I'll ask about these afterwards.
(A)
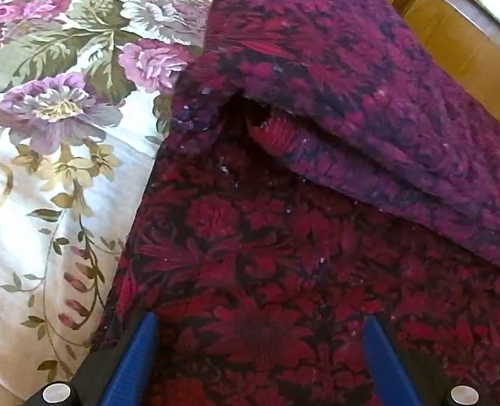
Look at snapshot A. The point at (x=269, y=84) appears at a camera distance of 136 mm.
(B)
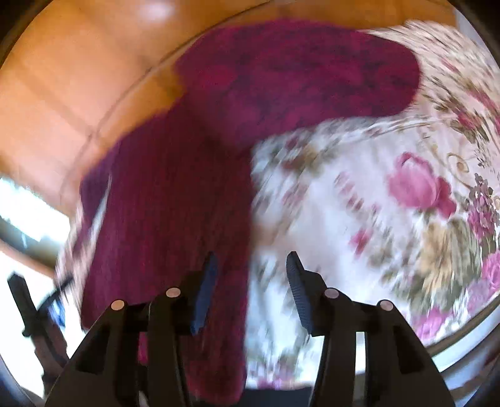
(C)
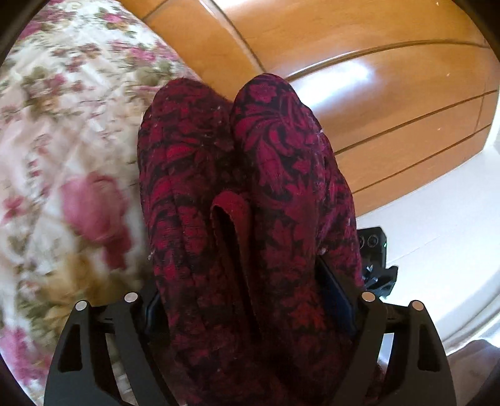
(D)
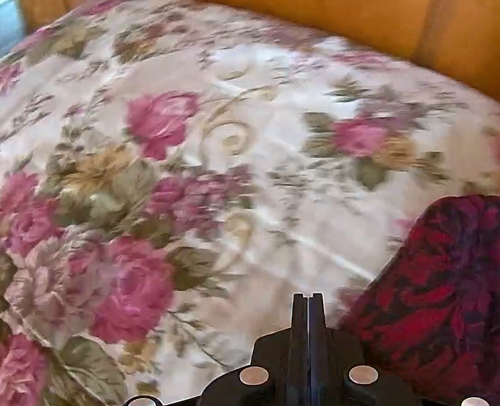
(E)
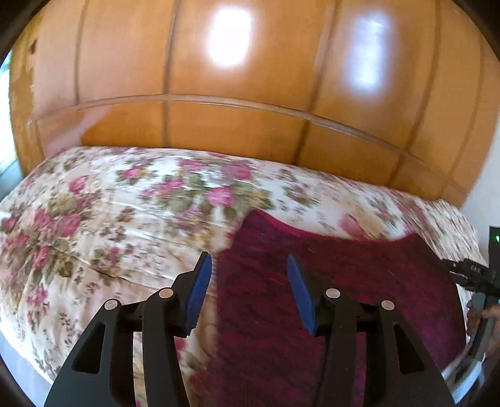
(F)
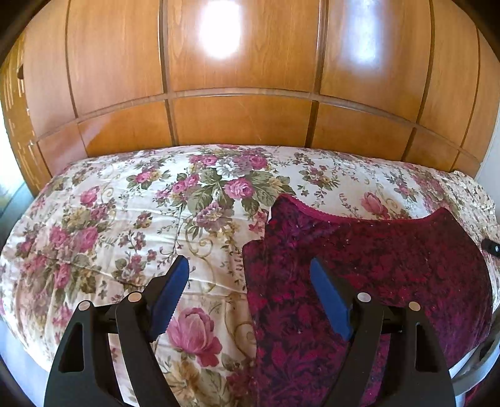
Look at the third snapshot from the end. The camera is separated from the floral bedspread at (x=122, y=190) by 211 mm.
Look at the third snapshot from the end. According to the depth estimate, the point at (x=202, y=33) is 324 mm from the camera.
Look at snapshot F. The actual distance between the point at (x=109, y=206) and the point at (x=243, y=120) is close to 411 mm.
